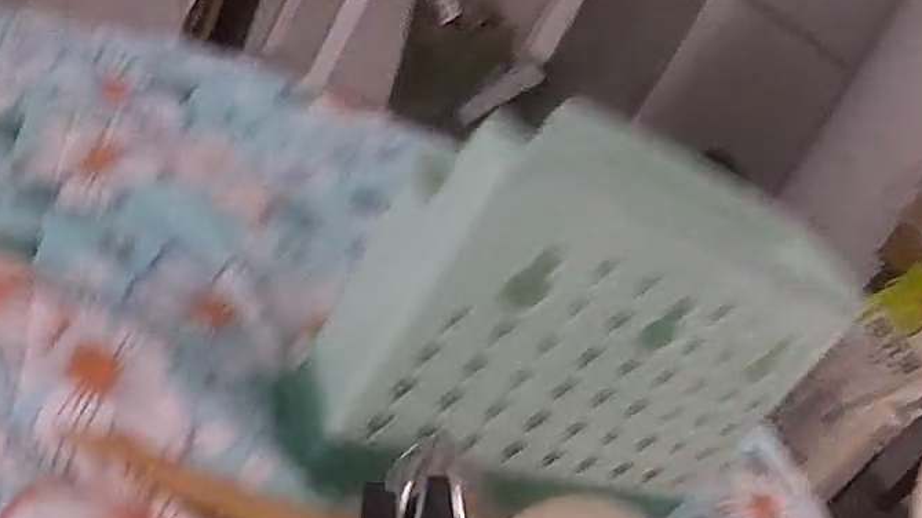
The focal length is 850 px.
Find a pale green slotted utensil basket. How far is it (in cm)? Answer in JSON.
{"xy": [591, 302], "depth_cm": 26.3}
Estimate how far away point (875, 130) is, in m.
2.027
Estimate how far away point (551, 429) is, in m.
0.300
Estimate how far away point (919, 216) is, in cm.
156.3
